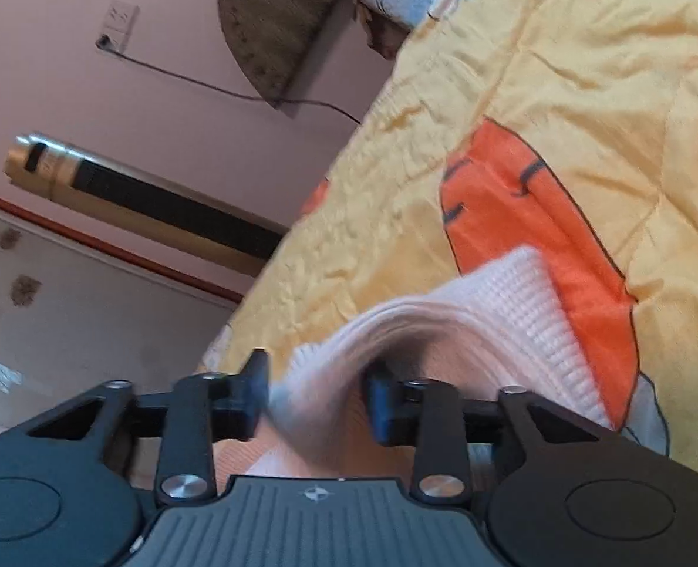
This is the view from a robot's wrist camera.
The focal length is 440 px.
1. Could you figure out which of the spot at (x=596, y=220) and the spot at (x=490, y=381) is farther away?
spot at (x=596, y=220)
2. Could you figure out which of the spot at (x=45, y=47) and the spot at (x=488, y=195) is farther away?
spot at (x=45, y=47)
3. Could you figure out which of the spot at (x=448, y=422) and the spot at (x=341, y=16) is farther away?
spot at (x=341, y=16)
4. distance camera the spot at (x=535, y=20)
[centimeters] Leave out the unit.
21.1
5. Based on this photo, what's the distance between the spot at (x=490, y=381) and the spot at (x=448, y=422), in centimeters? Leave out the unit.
4.4
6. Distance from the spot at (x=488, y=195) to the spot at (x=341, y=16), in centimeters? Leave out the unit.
102.7
